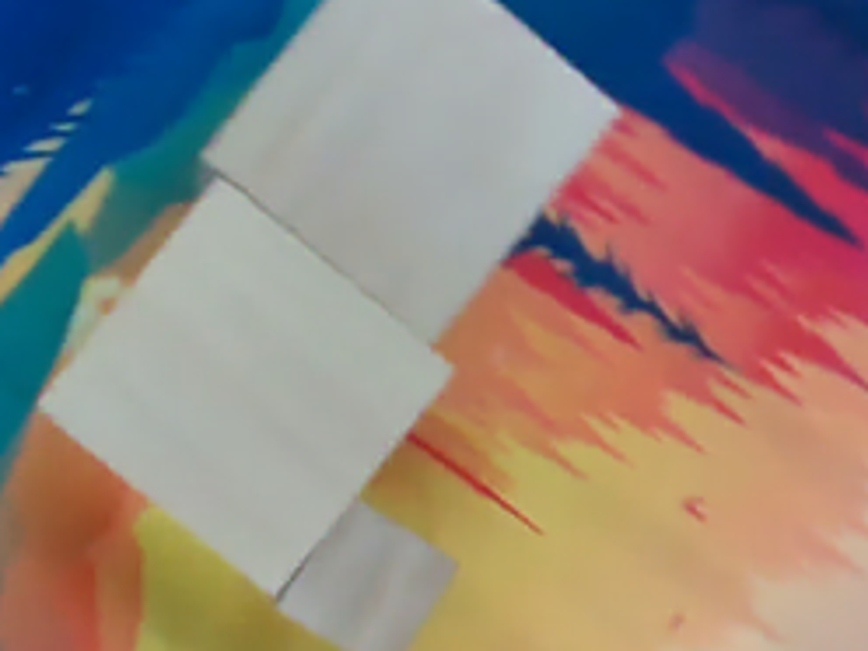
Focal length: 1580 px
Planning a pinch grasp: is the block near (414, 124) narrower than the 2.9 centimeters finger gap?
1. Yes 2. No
2.
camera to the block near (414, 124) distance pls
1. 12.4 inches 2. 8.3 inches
1.
